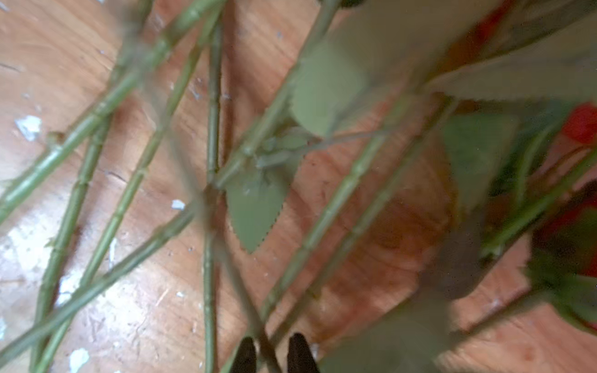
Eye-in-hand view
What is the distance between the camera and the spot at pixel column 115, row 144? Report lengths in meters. 0.096 m.
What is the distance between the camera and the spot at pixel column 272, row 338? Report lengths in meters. 0.131 m.
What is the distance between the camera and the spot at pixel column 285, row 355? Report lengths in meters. 0.134 m.
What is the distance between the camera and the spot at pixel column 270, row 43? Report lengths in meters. 0.103 m.
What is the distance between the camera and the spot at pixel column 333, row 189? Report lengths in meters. 0.125 m.
